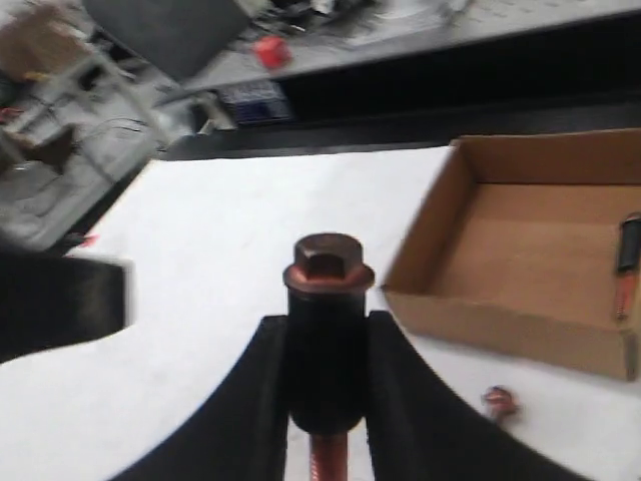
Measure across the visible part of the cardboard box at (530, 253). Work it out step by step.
Real size ≈ 14.2 cm
Edge pixels: (399, 252), (615, 254)
Size in pixels = √((615 - 399)² + (254 - 252)²) = 216 px
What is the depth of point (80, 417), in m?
0.442
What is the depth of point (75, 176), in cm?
223.5
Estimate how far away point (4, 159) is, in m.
2.059
